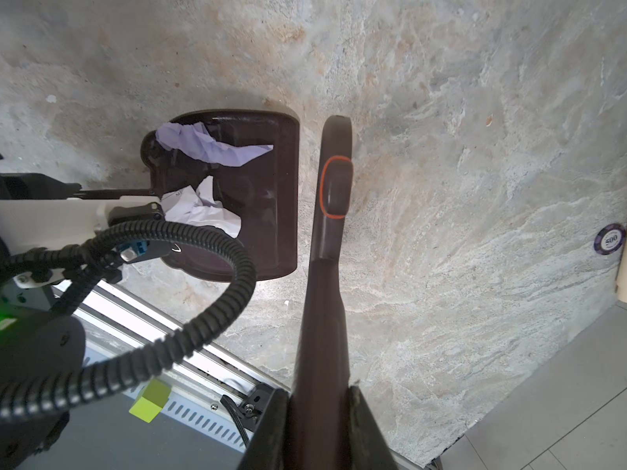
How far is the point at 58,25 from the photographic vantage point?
24.3cm

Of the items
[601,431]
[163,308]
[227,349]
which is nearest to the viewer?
[163,308]

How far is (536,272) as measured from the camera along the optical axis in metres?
0.361

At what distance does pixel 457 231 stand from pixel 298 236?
0.655 ft

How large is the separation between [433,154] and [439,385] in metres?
0.323

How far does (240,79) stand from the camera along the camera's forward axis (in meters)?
0.268

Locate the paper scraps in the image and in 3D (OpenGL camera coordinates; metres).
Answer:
(232, 152), at (-0.080, 0.074, -0.263)

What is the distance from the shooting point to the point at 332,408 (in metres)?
0.076

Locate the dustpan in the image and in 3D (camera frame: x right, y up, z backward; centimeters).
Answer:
(272, 227), at (-4.7, 0.6, -29.7)

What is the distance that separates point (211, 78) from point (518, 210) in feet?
1.241

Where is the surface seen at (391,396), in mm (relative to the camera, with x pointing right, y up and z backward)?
(120, -235, -393)

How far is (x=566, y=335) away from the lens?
1.300 feet

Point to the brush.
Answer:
[329, 244]

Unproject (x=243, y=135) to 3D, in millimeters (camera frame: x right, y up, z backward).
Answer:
(-70, 90, -266)

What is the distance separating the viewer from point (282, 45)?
26.5cm

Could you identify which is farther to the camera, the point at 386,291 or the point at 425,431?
the point at 425,431

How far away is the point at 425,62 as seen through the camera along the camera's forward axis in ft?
0.926

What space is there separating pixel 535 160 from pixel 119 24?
0.451 m

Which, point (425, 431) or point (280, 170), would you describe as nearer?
point (280, 170)

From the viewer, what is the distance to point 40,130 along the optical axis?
26.0cm

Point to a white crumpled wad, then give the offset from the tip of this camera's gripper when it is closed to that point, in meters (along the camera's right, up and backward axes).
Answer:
(200, 212), offset (-0.113, 0.077, -0.178)
